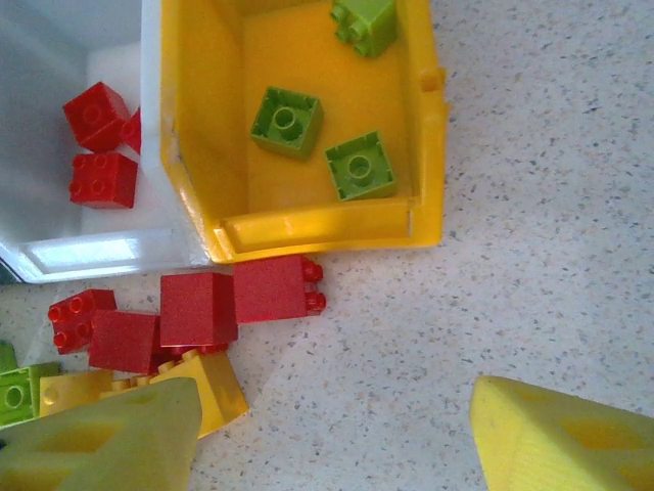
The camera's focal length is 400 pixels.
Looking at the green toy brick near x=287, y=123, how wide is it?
Roughly 1.4 inches
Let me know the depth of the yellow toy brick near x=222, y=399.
Roughly 8.2 inches
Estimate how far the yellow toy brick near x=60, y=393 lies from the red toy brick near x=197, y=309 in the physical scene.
Roughly 3.8 inches
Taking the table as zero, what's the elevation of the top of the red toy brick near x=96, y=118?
Roughly 1.0 inches
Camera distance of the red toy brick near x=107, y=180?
Roughly 9.7 inches
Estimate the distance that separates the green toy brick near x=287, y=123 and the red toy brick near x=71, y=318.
Roughly 6.9 inches
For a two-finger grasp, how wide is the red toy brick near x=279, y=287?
Roughly 1.7 inches
